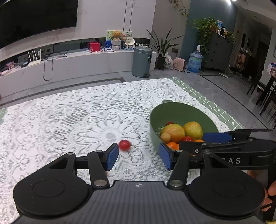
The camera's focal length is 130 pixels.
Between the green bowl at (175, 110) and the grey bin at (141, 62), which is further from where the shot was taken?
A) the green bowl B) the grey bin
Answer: B
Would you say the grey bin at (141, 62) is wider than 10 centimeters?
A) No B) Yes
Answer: B
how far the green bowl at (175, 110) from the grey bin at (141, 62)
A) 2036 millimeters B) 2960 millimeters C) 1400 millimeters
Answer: C
